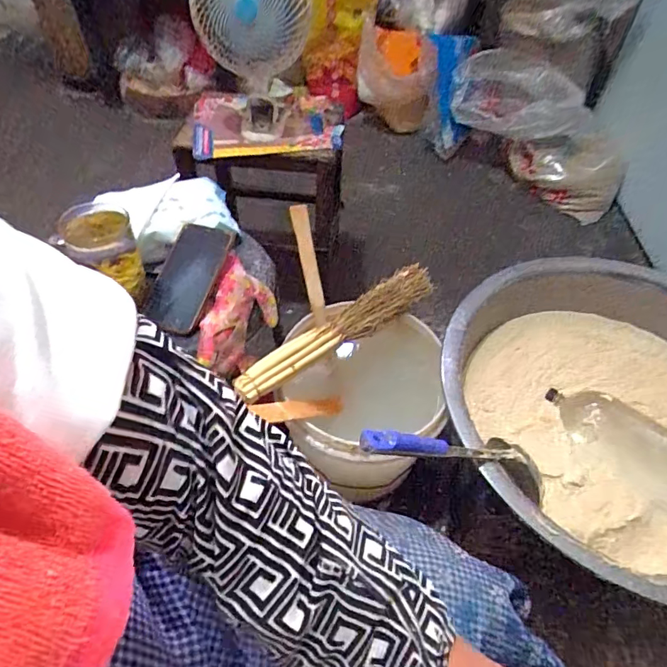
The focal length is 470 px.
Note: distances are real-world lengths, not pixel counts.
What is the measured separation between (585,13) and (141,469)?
181.0 cm

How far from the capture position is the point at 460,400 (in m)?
0.649

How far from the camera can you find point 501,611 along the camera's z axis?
1.372 feet

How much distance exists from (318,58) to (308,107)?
695 mm

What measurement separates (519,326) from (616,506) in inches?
12.19

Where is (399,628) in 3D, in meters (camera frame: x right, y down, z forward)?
(0.034, 0.153, 0.246)

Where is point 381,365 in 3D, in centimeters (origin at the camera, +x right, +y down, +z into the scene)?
(7.4, 4.9, 73.4)

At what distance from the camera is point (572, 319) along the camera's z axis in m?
0.845

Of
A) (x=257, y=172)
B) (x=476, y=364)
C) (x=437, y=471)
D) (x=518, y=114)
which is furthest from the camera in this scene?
(x=518, y=114)

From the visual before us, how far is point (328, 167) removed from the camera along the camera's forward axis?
0.983 meters

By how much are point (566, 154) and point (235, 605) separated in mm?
1668

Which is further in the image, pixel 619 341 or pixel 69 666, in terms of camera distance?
pixel 619 341

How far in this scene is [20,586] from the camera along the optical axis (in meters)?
0.127

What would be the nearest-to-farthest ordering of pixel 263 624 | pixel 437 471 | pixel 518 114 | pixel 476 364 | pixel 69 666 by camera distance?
pixel 69 666, pixel 263 624, pixel 437 471, pixel 476 364, pixel 518 114

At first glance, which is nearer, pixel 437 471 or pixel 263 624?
pixel 263 624

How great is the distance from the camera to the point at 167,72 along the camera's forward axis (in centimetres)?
169.8

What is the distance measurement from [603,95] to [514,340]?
109.3cm

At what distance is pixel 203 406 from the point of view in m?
0.227

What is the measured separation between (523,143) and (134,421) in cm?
162.3

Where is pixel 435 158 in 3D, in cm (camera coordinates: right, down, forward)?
(36.7, -62.8, 170.0)

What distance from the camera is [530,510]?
0.547 m

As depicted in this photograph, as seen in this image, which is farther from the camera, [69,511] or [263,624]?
[263,624]

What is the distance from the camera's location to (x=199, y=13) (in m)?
0.880
